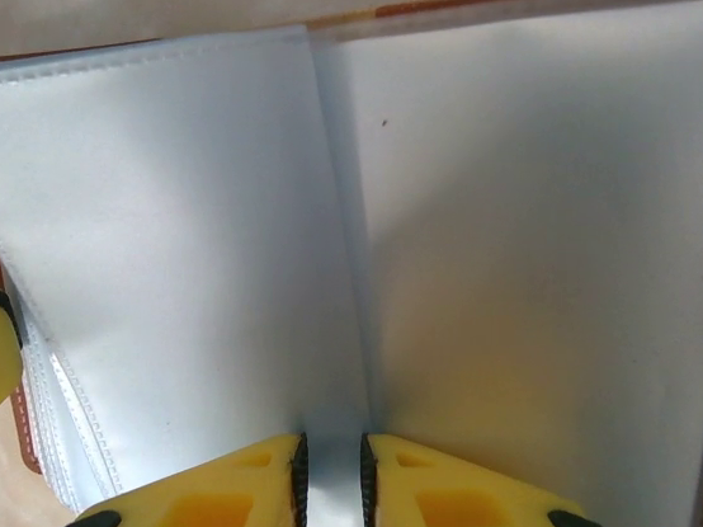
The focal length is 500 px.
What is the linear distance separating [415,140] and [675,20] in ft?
0.115

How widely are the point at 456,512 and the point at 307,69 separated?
7.0cm

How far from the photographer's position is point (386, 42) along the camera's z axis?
0.243 feet

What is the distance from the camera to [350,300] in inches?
3.50

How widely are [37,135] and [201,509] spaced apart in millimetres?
73

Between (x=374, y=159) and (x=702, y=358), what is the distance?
2.18 inches

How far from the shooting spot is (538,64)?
0.069 m

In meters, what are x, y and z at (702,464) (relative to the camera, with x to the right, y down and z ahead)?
(0.053, 0.030, 0.076)

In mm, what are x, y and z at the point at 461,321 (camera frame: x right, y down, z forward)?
(18, 10, 83)

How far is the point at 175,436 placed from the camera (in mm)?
109

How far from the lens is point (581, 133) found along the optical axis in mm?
69

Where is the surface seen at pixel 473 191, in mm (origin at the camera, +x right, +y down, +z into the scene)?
(18, -11, 76)

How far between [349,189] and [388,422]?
4.4 cm

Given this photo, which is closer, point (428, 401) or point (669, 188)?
point (669, 188)

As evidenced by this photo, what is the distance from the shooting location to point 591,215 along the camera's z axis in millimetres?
71

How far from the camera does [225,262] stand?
0.301 feet

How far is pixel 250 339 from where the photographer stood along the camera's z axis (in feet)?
0.315

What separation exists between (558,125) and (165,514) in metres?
0.074

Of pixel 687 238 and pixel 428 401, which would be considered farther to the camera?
pixel 428 401

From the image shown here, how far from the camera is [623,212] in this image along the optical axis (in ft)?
0.229

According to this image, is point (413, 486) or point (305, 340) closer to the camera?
point (413, 486)
